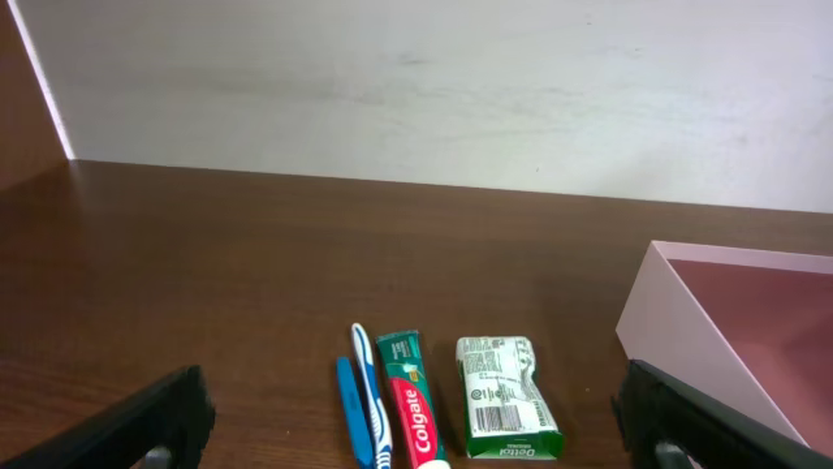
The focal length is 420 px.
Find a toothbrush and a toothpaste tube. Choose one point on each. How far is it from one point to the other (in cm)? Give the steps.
Toothbrush: at (380, 425), depth ≈ 26.3 cm
Toothpaste tube: at (397, 344), depth ≈ 32.8 cm
Difference in the image plane ≈ 3.5 cm
Depth difference = 32.8 - 26.3 = 6.5 cm
Total distance = √(difference in the image plane² + depth difference²) = √(3.5² + 6.5²) = 7.4 cm
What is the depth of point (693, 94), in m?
0.549
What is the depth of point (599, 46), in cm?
52.8
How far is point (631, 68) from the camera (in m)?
0.538
